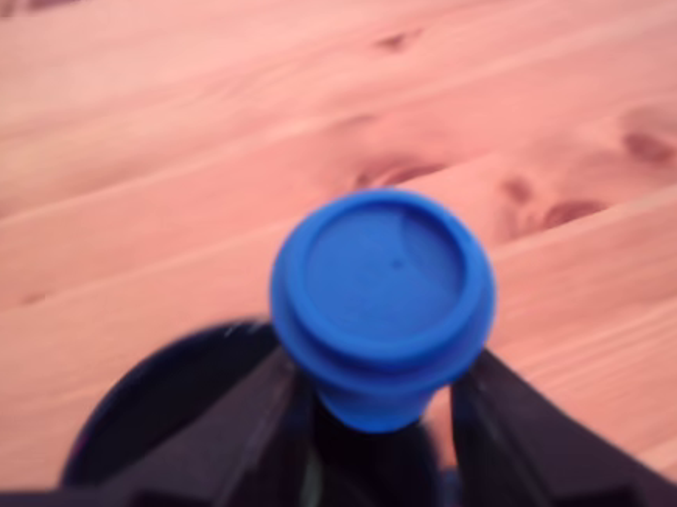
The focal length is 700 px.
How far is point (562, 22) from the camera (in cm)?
38.3
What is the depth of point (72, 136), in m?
0.339
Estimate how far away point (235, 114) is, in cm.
34.6
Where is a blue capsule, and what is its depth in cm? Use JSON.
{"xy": [385, 299], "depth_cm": 10.8}
